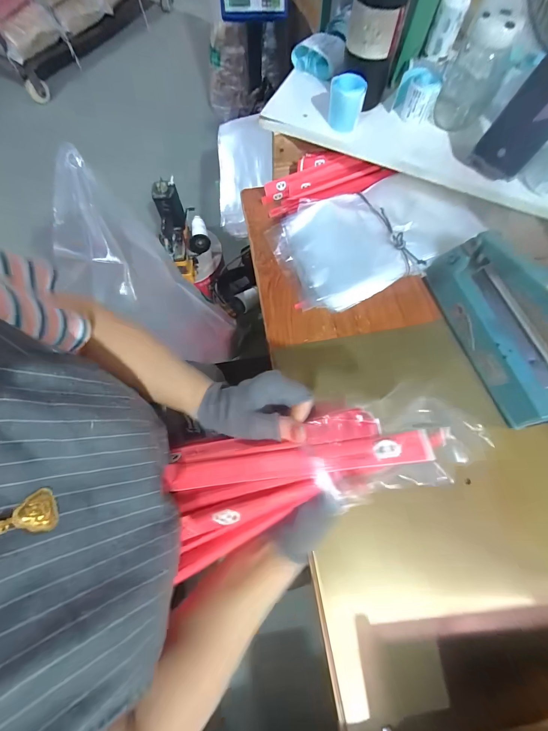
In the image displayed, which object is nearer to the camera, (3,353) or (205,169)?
(3,353)

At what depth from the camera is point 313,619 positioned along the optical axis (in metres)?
0.77

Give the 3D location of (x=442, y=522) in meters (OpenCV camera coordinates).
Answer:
(0.311, 0.289, 0.530)

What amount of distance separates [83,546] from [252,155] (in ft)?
3.55

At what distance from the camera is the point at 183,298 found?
0.77 metres

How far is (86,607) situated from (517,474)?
65.9cm

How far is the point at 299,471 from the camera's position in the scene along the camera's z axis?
0.828 feet

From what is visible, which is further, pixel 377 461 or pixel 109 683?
pixel 377 461

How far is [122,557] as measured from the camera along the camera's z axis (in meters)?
0.20

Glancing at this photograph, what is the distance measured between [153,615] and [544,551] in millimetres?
562

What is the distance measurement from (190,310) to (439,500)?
2.404 ft

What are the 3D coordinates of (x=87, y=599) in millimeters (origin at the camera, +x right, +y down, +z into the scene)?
(-112, 140, 172)

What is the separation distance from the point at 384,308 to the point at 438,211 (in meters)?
0.19

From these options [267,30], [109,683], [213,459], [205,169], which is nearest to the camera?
[109,683]

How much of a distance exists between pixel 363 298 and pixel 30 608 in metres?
0.53

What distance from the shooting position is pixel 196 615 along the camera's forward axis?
269 mm

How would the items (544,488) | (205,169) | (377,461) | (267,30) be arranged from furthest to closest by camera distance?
(205,169) → (267,30) → (544,488) → (377,461)

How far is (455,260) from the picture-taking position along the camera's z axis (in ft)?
1.56

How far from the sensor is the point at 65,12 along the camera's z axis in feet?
4.41

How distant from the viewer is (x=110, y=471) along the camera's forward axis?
21.3 centimetres

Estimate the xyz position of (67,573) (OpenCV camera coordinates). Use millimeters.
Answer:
(-123, 124, 172)

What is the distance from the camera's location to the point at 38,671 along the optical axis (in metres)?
0.14
